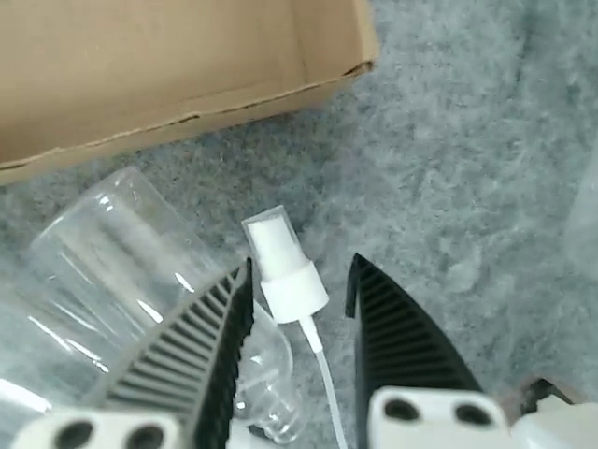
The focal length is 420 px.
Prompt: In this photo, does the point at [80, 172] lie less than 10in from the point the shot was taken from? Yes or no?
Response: yes

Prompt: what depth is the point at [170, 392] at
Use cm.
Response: It's 8.3cm away.

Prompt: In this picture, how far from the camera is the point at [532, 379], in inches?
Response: 8.2in from the camera.

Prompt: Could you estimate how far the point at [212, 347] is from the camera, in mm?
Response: Estimated at 95mm.

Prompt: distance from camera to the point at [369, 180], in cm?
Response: It's about 18.6cm away.

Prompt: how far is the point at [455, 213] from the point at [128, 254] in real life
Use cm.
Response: It's about 14.4cm.

